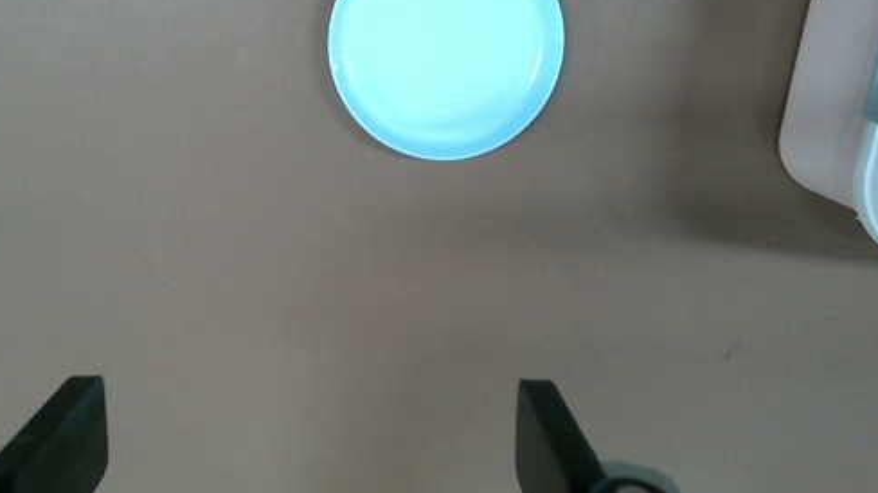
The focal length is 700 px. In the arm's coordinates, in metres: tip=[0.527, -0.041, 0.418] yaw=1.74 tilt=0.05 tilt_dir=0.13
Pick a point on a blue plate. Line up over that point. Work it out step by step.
Blue plate: at (447, 26)
Going straight down, the gripper lands at: (343, 158)
Offset right in the picture: about 0.086 m
Offset up in the picture: about 0.107 m
Picture right, in the arm's axes = (cos(yaw), sin(yaw)) = (cos(1.74), sin(1.74)) = (-0.168, 0.986)
Picture up, in the arm's axes = (-sin(yaw), cos(yaw)) = (-0.986, -0.168)
Move = offset right * picture right + offset up * picture up = 0.086 * (-0.168, 0.986) + 0.107 * (-0.986, -0.168) = (-0.120, 0.067) m
Goal = tip + move = (0.527, -0.041) + (-0.120, 0.067) = (0.407, 0.026) m
Distance to move = sqrt((-0.120)^2 + 0.067^2) = 0.137 m
Already lined up (within 0.02 m)? 0.137 >= 0.02, so no
